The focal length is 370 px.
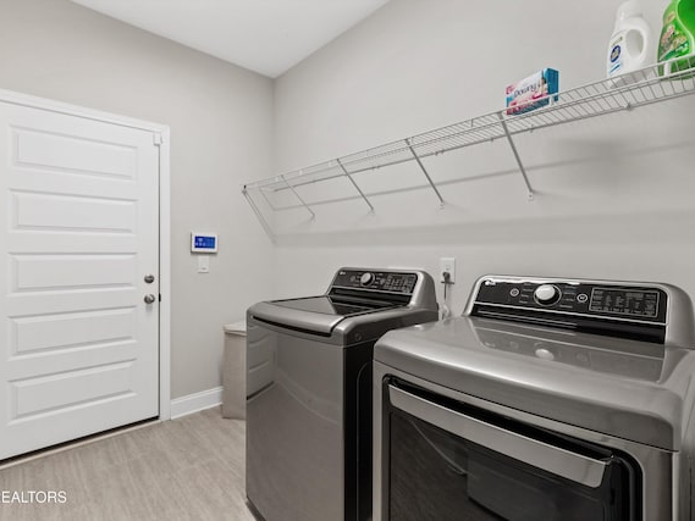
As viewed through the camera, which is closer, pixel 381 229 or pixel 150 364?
pixel 381 229

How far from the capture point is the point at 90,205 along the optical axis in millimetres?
2202

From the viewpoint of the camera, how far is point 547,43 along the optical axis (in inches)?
55.9

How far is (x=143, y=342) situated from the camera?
242 centimetres

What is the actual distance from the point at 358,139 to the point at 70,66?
1725mm

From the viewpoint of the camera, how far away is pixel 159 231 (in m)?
2.47

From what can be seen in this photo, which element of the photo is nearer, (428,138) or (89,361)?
(428,138)

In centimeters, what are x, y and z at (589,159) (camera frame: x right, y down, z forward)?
(87, -36, 133)

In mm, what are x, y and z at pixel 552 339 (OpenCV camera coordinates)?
(547, 211, 985)

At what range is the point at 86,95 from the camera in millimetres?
2199

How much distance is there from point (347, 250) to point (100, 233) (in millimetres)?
1503

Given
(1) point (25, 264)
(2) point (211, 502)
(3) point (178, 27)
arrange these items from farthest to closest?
(3) point (178, 27)
(1) point (25, 264)
(2) point (211, 502)

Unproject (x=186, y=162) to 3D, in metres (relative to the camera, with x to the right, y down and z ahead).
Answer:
(-1.13, -0.69, 2.60)

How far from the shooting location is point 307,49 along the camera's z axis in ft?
8.41

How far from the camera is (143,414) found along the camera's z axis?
243cm

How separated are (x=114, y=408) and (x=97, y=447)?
9.1 inches

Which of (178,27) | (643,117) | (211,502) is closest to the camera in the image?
(643,117)

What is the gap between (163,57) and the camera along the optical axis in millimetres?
2482

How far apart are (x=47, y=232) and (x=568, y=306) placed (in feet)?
8.39

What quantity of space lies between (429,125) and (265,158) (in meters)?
1.59

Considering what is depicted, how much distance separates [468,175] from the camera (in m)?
1.68

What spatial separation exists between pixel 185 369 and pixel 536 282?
235 centimetres

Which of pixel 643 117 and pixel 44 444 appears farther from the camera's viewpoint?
pixel 44 444
